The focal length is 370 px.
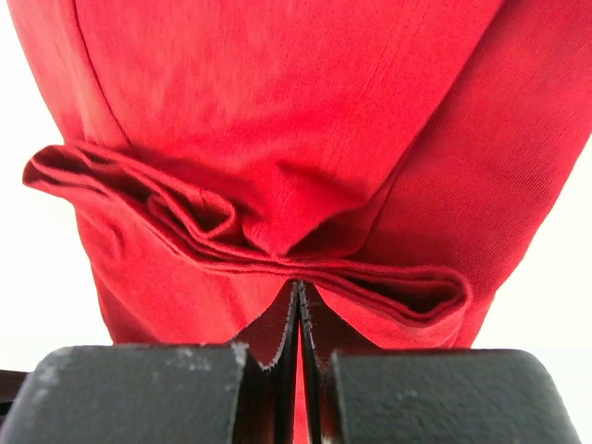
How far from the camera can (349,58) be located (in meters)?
0.117

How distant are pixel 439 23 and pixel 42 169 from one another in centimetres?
19.2

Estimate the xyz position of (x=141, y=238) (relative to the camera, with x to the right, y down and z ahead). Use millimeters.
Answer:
(-91, 6, 203)

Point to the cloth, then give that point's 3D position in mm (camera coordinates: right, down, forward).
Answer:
(277, 245), at (-10, 7, 143)

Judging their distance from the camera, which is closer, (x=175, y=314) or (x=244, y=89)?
(x=244, y=89)

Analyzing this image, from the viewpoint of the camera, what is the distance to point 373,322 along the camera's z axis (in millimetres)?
148

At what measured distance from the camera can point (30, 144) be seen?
9.89 inches

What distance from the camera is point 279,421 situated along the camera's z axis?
2.45 inches

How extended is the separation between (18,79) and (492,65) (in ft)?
0.844

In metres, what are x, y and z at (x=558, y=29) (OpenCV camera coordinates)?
(0.065, -0.050, 0.091)

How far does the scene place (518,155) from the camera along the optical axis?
0.109 m

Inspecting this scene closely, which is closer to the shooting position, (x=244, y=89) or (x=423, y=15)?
(x=423, y=15)

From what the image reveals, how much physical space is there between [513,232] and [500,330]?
52 millimetres

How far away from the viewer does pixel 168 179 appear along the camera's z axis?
0.167 metres

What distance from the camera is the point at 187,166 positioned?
168 mm

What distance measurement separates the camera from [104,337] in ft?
1.250

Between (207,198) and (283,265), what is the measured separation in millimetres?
46

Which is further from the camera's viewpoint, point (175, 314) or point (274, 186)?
point (175, 314)
